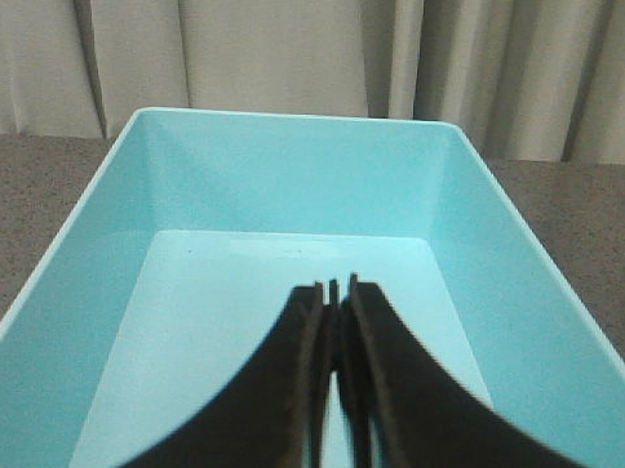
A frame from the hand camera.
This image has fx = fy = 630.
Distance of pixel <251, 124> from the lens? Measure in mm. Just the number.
462
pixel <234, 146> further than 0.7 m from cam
no
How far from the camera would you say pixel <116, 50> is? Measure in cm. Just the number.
60.3
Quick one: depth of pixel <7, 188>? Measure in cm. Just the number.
55.5
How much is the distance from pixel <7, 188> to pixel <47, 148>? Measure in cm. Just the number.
8.6
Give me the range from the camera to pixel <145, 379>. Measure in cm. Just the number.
36.5
